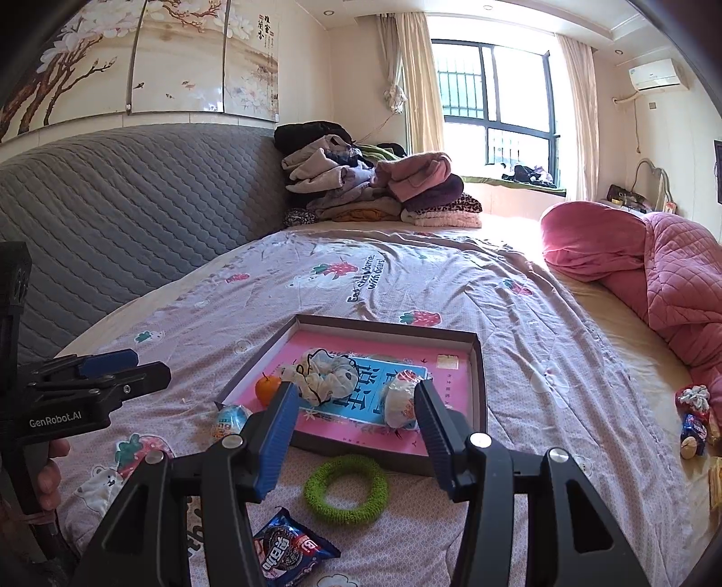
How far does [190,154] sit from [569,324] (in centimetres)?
126.3

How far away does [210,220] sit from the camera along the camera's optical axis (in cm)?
91.7

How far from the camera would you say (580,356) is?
35.0cm

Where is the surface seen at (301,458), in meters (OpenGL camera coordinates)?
(-0.059, -0.147, -0.257)

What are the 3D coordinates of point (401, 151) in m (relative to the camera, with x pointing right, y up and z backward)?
(0.420, 1.594, -2.337)

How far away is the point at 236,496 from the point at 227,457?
1.5 cm

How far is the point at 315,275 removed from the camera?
67.5cm

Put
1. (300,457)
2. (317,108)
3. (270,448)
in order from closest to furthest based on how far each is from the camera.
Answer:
(270,448)
(300,457)
(317,108)

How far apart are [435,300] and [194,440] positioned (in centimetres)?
48.6

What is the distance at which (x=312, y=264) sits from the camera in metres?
0.739

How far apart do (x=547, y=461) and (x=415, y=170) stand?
4.253ft

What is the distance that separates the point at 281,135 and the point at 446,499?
166.8cm

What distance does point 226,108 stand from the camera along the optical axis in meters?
1.068

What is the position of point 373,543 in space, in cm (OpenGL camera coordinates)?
(1.3, -18.7, -17.1)

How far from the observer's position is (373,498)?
19.7 centimetres

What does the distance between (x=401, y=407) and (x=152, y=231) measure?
0.883 m

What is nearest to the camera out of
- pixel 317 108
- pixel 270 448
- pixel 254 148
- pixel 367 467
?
pixel 270 448

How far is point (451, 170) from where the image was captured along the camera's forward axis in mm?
1092

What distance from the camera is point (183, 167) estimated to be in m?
0.751

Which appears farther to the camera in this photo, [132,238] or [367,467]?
[132,238]

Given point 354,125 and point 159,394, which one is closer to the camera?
point 159,394

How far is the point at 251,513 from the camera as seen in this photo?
19.4 centimetres

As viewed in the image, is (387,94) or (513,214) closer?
(387,94)
